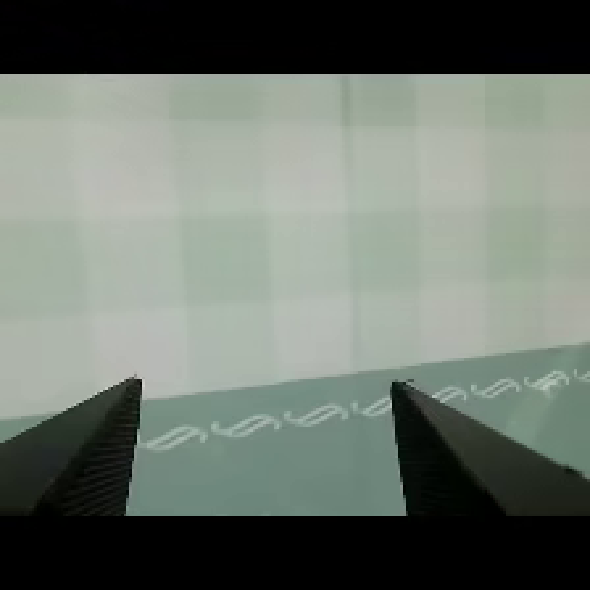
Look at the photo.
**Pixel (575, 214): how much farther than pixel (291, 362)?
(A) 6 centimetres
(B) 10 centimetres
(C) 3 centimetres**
(A)

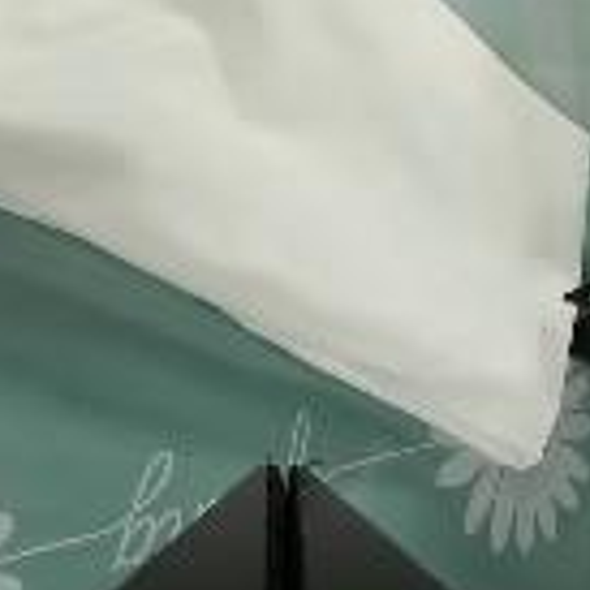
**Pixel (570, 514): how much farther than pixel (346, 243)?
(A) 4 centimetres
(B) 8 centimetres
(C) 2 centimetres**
(B)

